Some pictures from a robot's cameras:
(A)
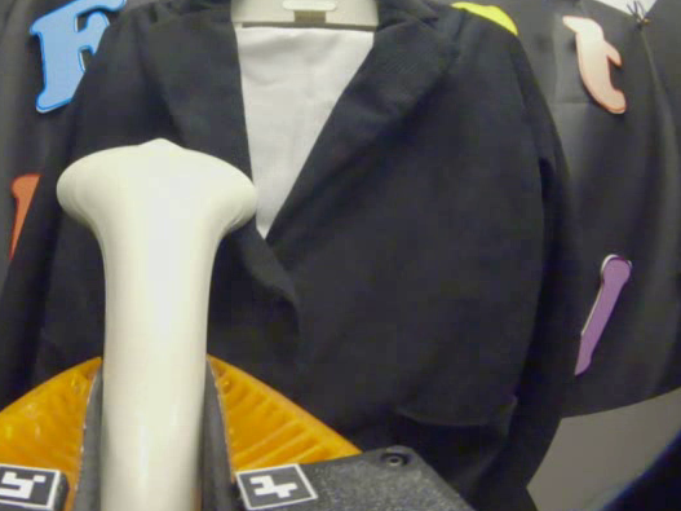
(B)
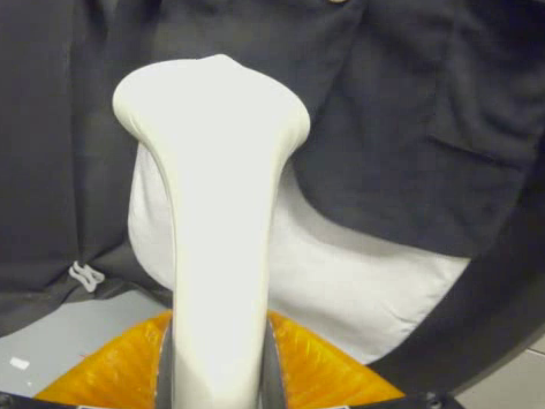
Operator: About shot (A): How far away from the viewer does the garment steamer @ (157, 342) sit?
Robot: The depth is 4.4 inches.
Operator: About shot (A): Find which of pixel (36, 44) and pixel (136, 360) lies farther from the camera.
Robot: That would be pixel (36, 44).
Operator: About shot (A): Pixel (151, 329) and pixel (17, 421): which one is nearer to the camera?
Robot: Closer: pixel (17, 421)
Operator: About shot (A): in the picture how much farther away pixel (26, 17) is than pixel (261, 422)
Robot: About 16.9 inches.
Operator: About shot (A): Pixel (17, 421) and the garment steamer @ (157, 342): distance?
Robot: 1.9 inches
